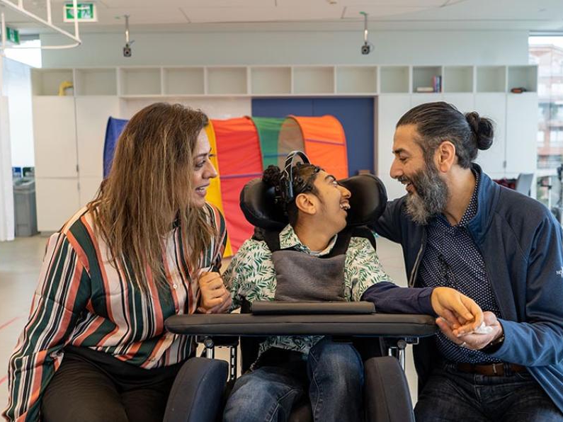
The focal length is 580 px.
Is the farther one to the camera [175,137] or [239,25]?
[239,25]

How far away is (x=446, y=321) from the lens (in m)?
1.43

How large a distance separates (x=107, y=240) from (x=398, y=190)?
7.49 meters

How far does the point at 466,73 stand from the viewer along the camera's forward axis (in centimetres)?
899

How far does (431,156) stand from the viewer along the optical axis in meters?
1.75

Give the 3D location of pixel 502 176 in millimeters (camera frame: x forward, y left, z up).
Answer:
(8773, -3394, 528)

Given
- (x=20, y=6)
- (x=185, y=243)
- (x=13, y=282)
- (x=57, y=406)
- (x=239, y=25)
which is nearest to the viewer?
(x=57, y=406)

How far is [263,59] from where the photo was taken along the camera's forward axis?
29.7 feet

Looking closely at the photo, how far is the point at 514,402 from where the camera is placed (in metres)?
1.58

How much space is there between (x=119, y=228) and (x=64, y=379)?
0.43m

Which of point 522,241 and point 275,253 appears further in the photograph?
point 275,253

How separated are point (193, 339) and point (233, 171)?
465 centimetres

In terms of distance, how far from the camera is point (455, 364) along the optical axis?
5.65ft

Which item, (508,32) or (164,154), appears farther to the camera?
(508,32)

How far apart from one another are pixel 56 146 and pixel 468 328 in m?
8.41

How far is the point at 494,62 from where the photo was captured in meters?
8.89

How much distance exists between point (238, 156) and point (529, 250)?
16.3 feet

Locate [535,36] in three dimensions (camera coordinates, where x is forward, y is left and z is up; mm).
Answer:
(9126, -4058, 2795)

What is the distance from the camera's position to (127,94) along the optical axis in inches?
357

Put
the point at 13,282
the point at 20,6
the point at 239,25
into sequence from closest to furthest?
the point at 20,6 → the point at 13,282 → the point at 239,25

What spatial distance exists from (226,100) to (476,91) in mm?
3869

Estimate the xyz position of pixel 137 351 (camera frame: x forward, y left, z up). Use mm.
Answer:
(1664, 412, -401)

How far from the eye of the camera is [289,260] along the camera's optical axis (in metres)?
1.88
